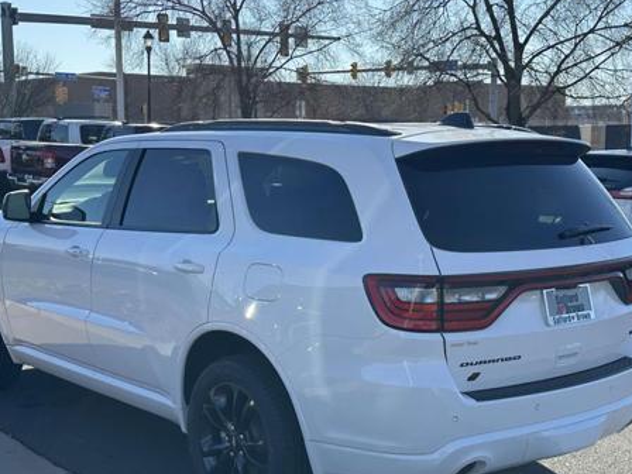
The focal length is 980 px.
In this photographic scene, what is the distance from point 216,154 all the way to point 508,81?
16.3m

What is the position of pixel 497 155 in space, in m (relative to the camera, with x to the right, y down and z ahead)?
(0.84, -0.37, 4.54)

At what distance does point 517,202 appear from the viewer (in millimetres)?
4445

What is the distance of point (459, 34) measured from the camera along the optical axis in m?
20.1

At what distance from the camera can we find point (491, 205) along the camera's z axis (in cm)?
435

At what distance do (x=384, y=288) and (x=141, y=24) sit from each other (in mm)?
25094

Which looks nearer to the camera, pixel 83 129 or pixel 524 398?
pixel 524 398

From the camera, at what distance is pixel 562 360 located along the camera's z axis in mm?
4267

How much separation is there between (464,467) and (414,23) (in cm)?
1707

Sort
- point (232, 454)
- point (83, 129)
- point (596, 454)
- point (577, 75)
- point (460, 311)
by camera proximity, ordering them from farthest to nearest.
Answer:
point (83, 129)
point (577, 75)
point (596, 454)
point (232, 454)
point (460, 311)

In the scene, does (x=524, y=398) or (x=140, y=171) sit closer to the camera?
(x=524, y=398)

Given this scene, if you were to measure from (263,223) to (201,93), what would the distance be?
1065 inches

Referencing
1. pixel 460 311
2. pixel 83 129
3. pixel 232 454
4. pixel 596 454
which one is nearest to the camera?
pixel 460 311

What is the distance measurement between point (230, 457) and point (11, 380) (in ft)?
9.18

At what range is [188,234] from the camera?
4965 millimetres

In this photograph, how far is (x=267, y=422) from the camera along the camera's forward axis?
14.4 ft

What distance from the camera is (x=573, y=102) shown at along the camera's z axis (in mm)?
21333

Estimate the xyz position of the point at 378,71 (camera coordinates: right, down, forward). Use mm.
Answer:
(1433, -3774, 22446)

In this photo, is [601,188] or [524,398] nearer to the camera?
[524,398]

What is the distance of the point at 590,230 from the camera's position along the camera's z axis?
4.56 meters

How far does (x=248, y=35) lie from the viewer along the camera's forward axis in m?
29.1

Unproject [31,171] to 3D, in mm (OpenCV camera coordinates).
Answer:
(-6169, -1420, 21379)

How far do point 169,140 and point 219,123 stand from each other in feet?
0.95
